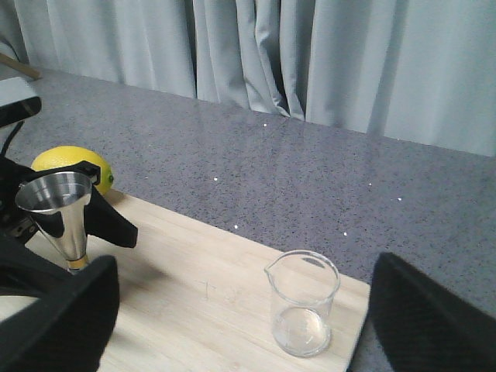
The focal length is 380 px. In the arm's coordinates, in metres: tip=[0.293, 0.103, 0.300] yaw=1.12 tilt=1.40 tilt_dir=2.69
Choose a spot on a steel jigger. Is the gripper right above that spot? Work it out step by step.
Steel jigger: at (54, 199)
Going straight down, the gripper lands: below the picture
Gap right in the picture ~ -0.138 m
Gap up in the picture ~ 0.142 m
Picture right, in the arm's axes = (cos(yaw), sin(yaw)) = (cos(1.12), sin(1.12)) = (0.436, 0.900)
Picture up, in the arm's axes = (-sin(yaw), cos(yaw)) = (-0.900, 0.436)
Move = gap right * picture right + gap up * picture up = -0.138 * (0.436, 0.900) + 0.142 * (-0.900, 0.436) = (-0.188, -0.062) m
Goal = tip + move = (0.293, 0.103) + (-0.188, -0.062) = (0.105, 0.041) m
Distance to move = sqrt((-0.188)**2 + (-0.062)**2) = 0.198 m
Lined up (within 0.02 m)? 0.198 >= 0.02, so no
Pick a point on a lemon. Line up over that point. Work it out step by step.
Lemon: at (63, 155)
Going straight down, the gripper lands: below the picture
Gap right in the picture ~ -0.196 m
Gap up in the picture ~ 0.279 m
Picture right, in the arm's axes = (cos(yaw), sin(yaw)) = (cos(1.12), sin(1.12)) = (0.436, 0.900)
Picture up, in the arm's axes = (-sin(yaw), cos(yaw)) = (-0.900, 0.436)
Move = gap right * picture right + gap up * picture up = -0.196 * (0.436, 0.900) + 0.279 * (-0.900, 0.436) = (-0.337, -0.055) m
Goal = tip + move = (0.293, 0.103) + (-0.337, -0.055) = (-0.044, 0.048) m
Distance to move = sqrt((-0.337)**2 + (-0.055)**2) = 0.341 m
Lined up already (within 0.02 m)? 0.341 >= 0.02, so no
